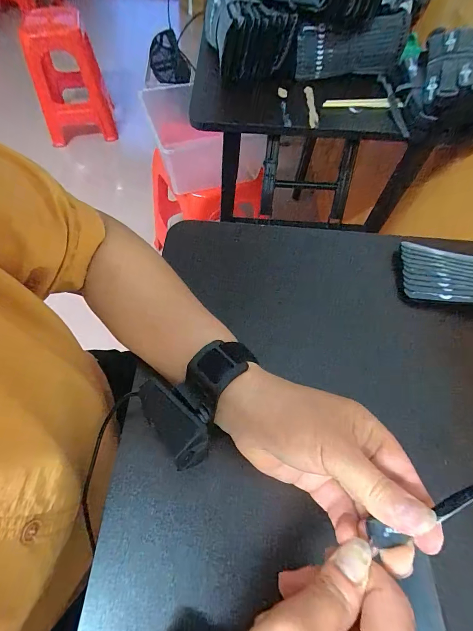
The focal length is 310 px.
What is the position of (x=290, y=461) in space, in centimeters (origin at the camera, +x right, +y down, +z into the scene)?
(3.4, 9.5, 20.2)

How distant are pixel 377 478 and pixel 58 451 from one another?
0.684 feet

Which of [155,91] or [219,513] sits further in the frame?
[155,91]

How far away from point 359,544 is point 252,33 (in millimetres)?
734

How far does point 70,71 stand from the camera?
1.401 metres

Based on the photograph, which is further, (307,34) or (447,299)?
(307,34)

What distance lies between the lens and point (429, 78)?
501 millimetres

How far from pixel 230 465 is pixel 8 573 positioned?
0.166 metres

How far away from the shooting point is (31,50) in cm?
129.4

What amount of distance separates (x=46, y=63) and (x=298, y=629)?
2014 mm

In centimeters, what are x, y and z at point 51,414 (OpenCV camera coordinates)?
(-13.0, 7.0, 21.0)

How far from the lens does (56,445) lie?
0.684 ft

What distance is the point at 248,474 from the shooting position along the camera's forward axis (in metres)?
0.270

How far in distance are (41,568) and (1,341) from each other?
0.157m

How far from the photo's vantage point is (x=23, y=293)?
0.696 feet

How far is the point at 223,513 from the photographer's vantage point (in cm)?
26.1

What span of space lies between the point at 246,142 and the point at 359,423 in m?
0.701

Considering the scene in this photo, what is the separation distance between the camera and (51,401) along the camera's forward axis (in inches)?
8.34

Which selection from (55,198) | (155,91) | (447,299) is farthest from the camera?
(155,91)

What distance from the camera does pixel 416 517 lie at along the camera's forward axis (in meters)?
0.169

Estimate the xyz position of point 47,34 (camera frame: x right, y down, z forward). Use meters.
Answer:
(-0.749, -1.102, 1.193)

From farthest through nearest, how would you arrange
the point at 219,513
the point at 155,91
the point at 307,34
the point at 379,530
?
the point at 155,91
the point at 307,34
the point at 219,513
the point at 379,530

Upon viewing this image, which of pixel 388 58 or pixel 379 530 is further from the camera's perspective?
pixel 388 58
